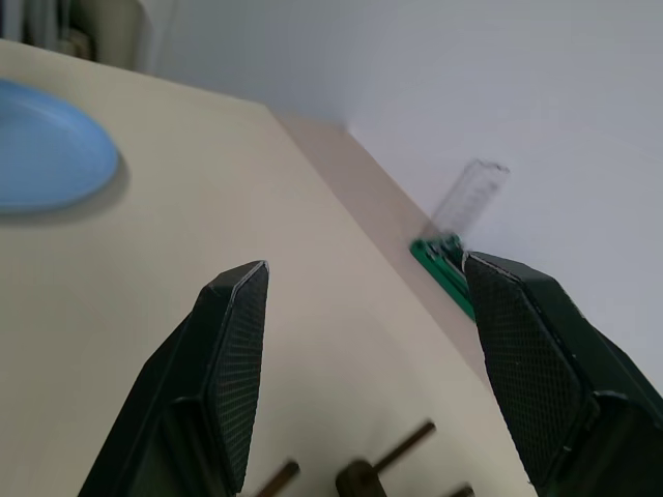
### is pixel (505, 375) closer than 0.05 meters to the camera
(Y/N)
N

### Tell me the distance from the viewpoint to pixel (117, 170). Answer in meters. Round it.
0.41 meters

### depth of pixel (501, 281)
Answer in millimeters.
81 millimeters

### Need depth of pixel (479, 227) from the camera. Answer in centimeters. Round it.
64 centimeters

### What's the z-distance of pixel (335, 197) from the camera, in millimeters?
624 millimeters

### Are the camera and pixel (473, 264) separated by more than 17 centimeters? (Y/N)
N

